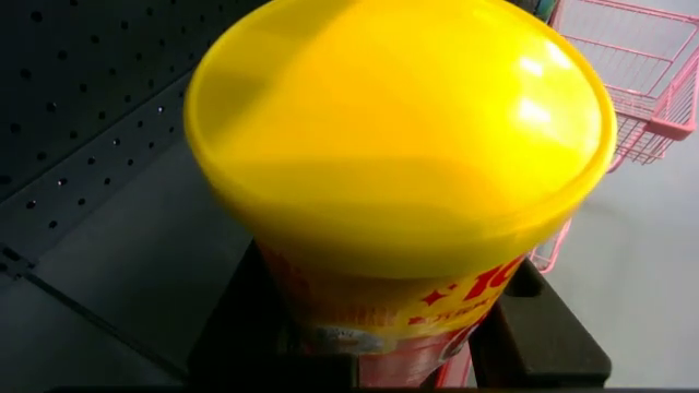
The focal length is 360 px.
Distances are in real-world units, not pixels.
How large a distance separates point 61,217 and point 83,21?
144 millimetres

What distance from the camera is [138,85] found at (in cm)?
29.0

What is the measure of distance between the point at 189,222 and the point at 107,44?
0.143 meters

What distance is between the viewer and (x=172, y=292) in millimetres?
251

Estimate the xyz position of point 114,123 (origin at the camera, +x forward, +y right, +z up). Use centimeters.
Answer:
(28.4, -18.9, 6.7)

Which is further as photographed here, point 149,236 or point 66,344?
point 149,236

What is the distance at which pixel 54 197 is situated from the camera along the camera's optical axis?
0.262 metres

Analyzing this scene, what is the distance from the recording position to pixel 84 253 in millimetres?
267

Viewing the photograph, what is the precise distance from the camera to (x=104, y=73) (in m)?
0.263

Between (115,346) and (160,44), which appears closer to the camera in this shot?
(115,346)

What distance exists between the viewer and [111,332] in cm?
23.3

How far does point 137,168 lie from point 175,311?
0.146 meters

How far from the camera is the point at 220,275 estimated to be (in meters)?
0.263

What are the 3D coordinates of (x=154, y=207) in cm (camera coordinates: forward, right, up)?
(29.3, -16.1, 0.0)

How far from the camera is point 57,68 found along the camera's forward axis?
23.5 cm

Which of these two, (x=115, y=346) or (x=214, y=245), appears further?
(x=214, y=245)

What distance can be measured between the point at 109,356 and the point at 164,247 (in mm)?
80

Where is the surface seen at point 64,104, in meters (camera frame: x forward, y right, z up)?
(0.247, -0.199, 0.073)

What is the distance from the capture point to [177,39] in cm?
30.7

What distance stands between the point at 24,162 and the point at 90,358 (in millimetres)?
139

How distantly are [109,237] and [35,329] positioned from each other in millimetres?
73
